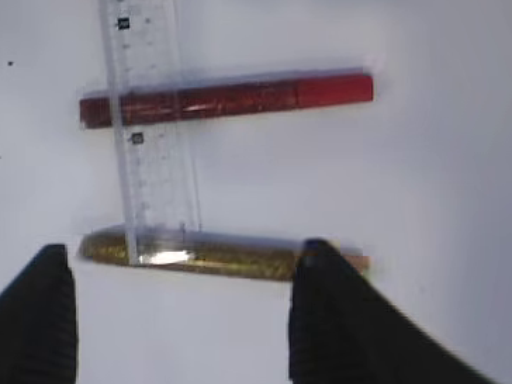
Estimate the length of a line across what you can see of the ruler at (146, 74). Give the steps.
True size ≈ 3.2 cm
Endpoints: (108, 79), (178, 70)
Size in the image = sqrt((178 - 108)^2 + (79 - 70)^2) = 71 px
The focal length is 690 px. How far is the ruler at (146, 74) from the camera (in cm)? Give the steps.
Depth = focal length * true size / size in the image = 690 * 3.2 / 71 = 31.1 cm
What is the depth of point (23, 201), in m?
0.328
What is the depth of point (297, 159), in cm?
31.0
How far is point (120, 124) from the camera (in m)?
0.306
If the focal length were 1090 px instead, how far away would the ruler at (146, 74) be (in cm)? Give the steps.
Depth = focal length * true size / size in the image = 1090 * 3.2 / 71 = 49.1 cm
